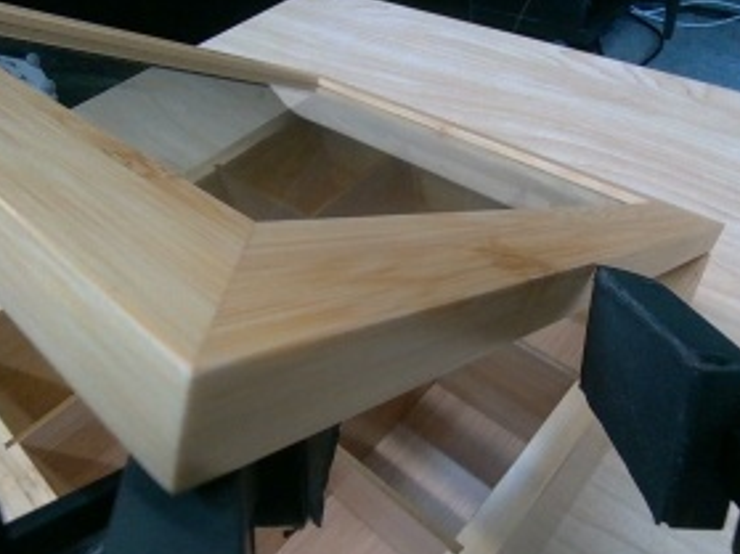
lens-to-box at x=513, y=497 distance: 165 mm
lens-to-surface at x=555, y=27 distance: 1521 mm
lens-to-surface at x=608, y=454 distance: 241 mm
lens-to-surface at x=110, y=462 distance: 232 mm
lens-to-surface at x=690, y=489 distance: 72 mm
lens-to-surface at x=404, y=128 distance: 303 mm
